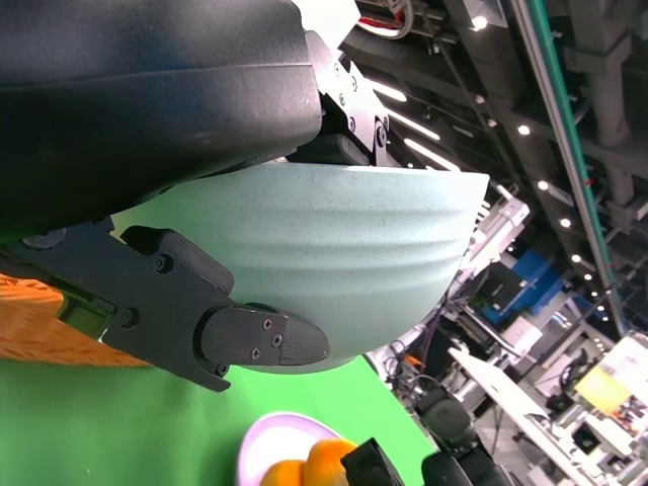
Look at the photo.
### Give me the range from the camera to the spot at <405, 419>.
about 0.658 metres

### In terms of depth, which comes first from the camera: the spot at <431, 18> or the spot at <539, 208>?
the spot at <431, 18>

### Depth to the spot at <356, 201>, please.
about 0.139 metres

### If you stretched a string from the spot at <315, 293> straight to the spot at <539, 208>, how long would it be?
about 7.361 metres

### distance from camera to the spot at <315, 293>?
about 0.149 metres

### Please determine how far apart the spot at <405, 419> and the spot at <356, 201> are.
about 0.615 metres

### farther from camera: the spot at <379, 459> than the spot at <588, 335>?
no

